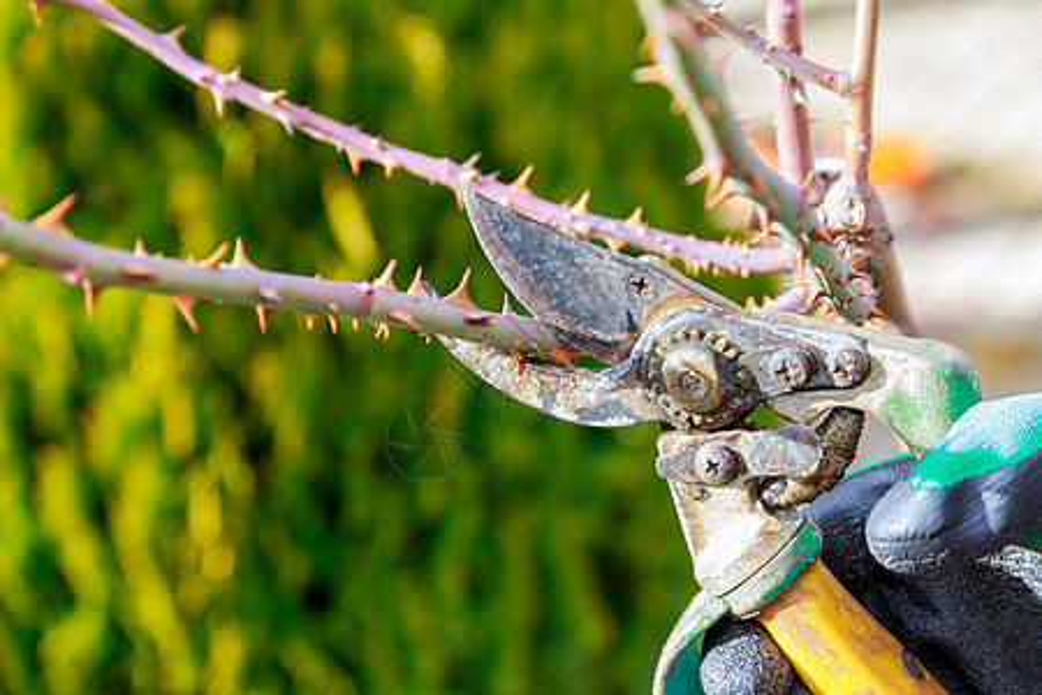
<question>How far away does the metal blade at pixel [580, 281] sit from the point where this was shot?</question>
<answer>Approximately 40.8 centimeters.</answer>
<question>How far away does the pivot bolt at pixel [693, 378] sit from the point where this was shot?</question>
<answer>Approximately 40.4 centimeters.</answer>
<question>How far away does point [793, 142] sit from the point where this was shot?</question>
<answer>Approximately 45.3 centimeters.</answer>
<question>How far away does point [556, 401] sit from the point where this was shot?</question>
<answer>Approximately 41.3 centimeters.</answer>
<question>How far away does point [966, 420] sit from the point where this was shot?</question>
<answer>Approximately 39.0 centimeters.</answer>
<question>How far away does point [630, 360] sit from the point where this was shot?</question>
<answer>Approximately 41.1 centimeters.</answer>
